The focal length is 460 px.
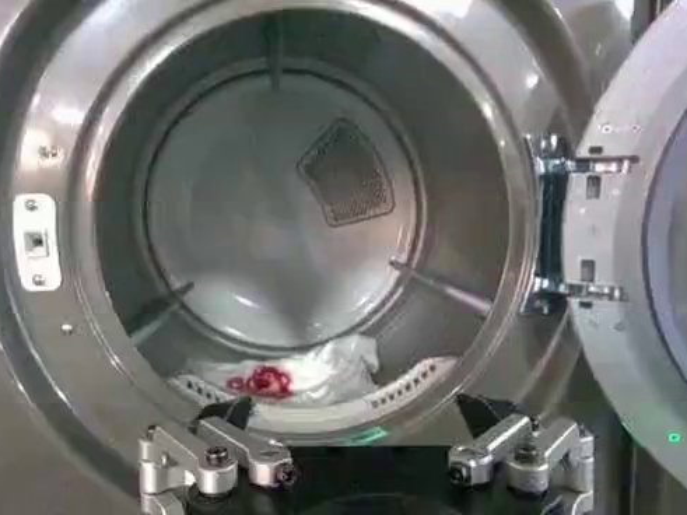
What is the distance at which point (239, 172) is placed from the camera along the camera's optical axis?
0.265 metres

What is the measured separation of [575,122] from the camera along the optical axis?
21.4 centimetres

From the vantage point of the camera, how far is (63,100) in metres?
0.188

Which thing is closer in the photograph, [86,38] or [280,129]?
[86,38]

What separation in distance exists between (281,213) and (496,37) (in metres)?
0.141

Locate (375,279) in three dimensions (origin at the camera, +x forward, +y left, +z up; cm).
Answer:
(27.4, -1.9, -1.3)

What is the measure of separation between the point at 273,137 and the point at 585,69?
6.20 inches

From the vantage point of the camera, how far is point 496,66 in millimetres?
209

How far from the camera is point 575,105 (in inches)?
8.35

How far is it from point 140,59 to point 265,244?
11.8cm

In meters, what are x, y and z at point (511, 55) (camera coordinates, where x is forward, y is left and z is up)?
(0.209, -0.075, 0.091)

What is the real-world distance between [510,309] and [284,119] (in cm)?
15.7

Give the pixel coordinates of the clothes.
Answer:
(286, 375)

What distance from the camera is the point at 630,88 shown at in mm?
188

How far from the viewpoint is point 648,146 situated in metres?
0.183

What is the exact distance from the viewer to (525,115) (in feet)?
0.697

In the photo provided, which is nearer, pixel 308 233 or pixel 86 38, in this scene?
pixel 86 38
